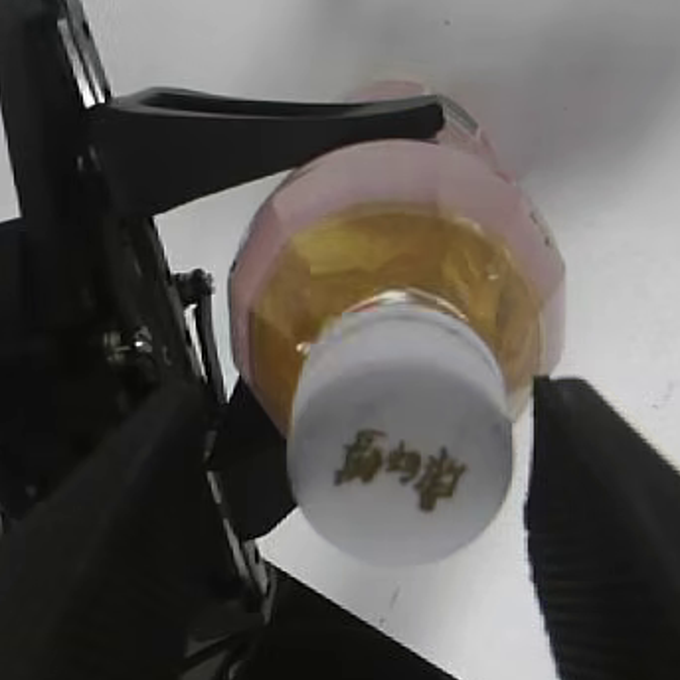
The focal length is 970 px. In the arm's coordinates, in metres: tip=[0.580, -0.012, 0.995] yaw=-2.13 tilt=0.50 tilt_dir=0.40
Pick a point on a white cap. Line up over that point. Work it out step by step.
White cap: at (402, 437)
Spot straight below the gripper: (625, 229)
Gap right in the picture ~ 0.007 m, ignoring height (the point only appears left of the landing spot because of the viewpoint)
Gap up in the picture ~ 0.004 m
Picture right, in the arm's axes = (cos(yaw), sin(yaw)) = (cos(-2.13), sin(-2.13)) = (-0.531, -0.848)
Picture up, in the arm's axes = (-sin(yaw), cos(yaw)) = (0.848, -0.531)
Move = gap right * picture right + gap up * picture up = 0.007 * (-0.531, -0.848) + 0.004 * (0.848, -0.531) = (0.000, -0.008) m
New position = tip + move = (0.580, -0.012) + (0.000, -0.008) = (0.580, -0.020) m
Length of the move = sqrt(0.000**2 + (-0.008)**2) = 0.008 m
Lined up before the move (within 0.02 m)? 0.008 < 0.02, so yes
